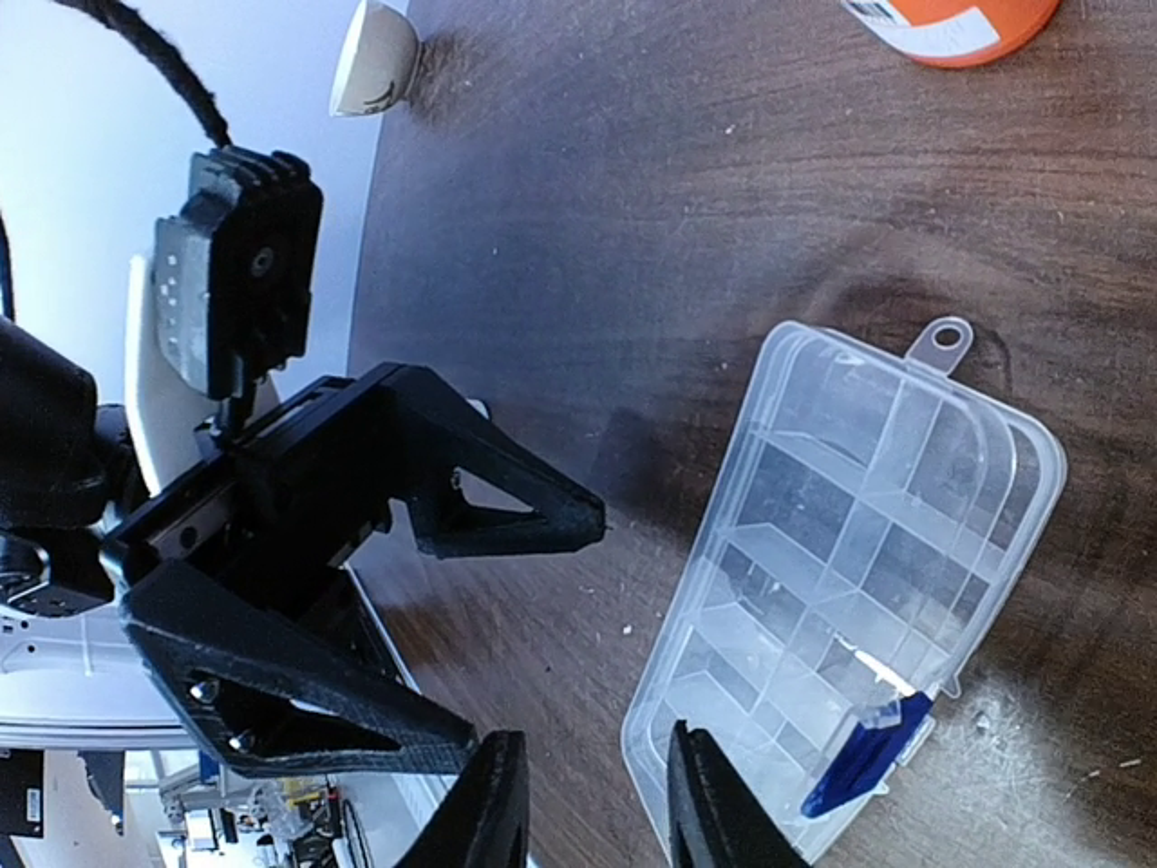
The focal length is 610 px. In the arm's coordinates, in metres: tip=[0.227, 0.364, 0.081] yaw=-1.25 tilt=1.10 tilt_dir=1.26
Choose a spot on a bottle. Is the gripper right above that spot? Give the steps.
Bottle: pixel (933, 31)
Going straight down, the gripper lands at: (838, 680)
Offset right in the picture ~ 0.054 m
Offset up in the picture ~ 0.130 m
Picture right, in the arm's axes = (cos(yaw), sin(yaw)) = (cos(-1.25), sin(-1.25)) = (0.315, -0.949)
Picture up, in the arm's axes = (-sin(yaw), cos(yaw)) = (0.949, 0.315)
Move = offset right * picture right + offset up * picture up = 0.054 * (0.315, -0.949) + 0.130 * (0.949, 0.315) = (0.140, -0.010) m
Target = tip + move = (0.227, 0.364) + (0.140, -0.010) = (0.367, 0.354) m
Distance to move = sqrt(0.140**2 + (-0.010)**2) = 0.140 m
Lined up (within 0.02 m)? 0.140 >= 0.02, so no
